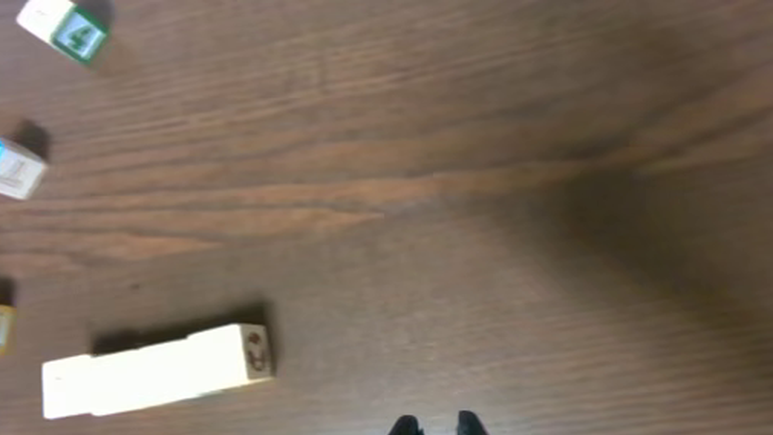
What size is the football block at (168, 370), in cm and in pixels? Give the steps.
True span ≈ 12.6 cm
Edges: (44, 396), (269, 350)
Apparent span = √((269 − 44)² + (396 − 350)²) = 230 px
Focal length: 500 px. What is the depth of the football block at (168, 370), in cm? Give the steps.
Distance = focal length × true span ÷ apparent span = 500 × 12.6 ÷ 230 = 27.4 cm
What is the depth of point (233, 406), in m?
0.28
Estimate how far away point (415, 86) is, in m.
0.29
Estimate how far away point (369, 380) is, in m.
0.27
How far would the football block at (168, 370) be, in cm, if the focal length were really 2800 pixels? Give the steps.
Distance = focal length × true span ÷ apparent span = 2800 × 12.6 ÷ 230 = 153.4 cm
